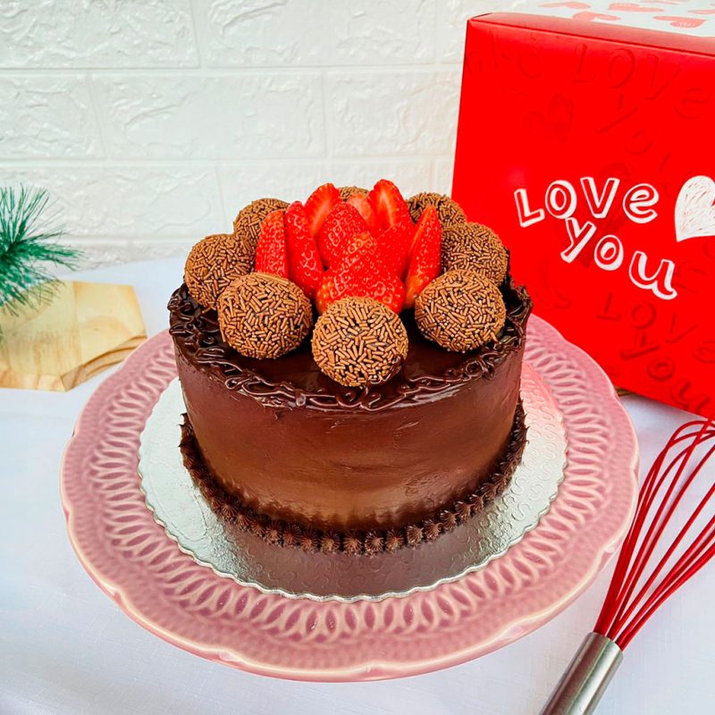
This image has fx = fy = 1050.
need width of the chocolate cake @ [378, 407]
Give it in centimeters. A rough figure will do. Answer in JSON.
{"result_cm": 15}
How wide should I open the fingers to get around the pink ceramic plate @ [348, 626] (centimeters)? A rough figure will do. Answer in JSON.
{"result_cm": 23}
The chocolate brigadeiro ball @ [264, 315]: how wide (centimeters)? A rough figure will do. Answer in JSON.
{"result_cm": 4}
